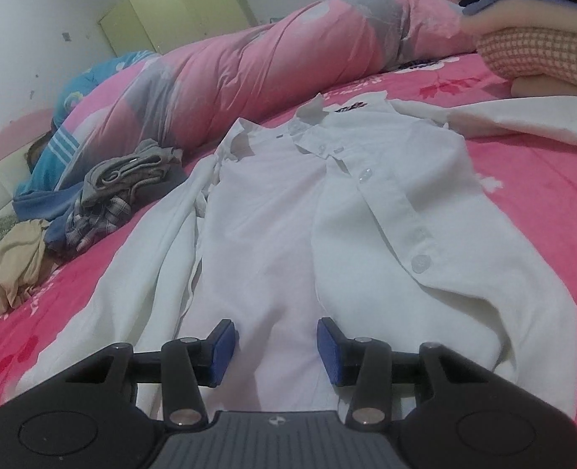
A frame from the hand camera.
sensor-to-point (120, 117) distance - 63 cm
point (402, 112) depth - 39 cm
point (440, 388) z-depth - 6 cm
